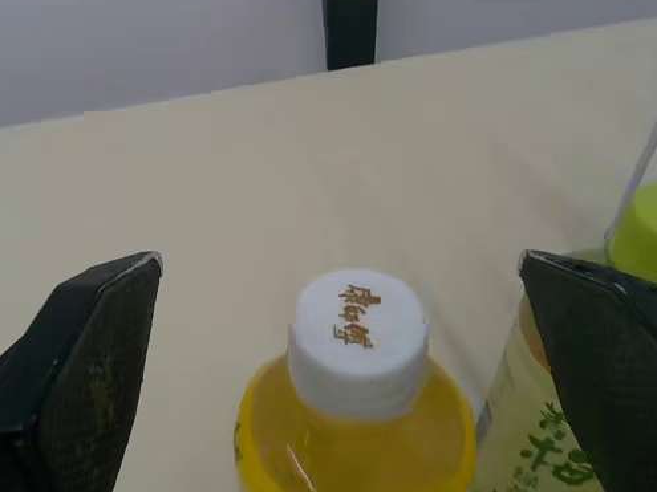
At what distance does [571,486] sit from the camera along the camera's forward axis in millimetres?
174

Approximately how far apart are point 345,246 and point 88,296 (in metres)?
0.275

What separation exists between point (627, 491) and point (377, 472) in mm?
57

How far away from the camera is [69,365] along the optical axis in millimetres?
62

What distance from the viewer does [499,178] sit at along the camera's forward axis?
1.309ft

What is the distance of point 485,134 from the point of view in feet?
1.470

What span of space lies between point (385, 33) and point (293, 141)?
0.322 metres

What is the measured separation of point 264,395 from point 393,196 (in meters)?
0.264

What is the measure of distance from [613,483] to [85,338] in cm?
7.6

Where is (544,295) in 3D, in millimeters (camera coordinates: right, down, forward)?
(39, 9, 98)

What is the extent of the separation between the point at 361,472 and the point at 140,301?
66mm

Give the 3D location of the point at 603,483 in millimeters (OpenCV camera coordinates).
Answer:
(41, 35, 81)

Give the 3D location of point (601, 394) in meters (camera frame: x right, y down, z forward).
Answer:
(0.040, 0.022, 0.080)

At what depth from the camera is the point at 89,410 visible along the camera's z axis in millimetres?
67

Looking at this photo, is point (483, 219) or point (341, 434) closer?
point (341, 434)

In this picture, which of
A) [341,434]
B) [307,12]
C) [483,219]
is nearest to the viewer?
[341,434]

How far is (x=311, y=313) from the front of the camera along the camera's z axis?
110mm

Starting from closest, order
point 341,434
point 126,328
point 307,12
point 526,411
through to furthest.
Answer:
point 126,328
point 341,434
point 526,411
point 307,12

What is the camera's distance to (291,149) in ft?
1.420

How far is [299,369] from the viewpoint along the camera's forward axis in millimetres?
114

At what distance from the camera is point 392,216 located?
36.6 centimetres

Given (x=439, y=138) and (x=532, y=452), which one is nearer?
(x=532, y=452)

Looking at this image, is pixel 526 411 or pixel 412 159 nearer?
pixel 526 411
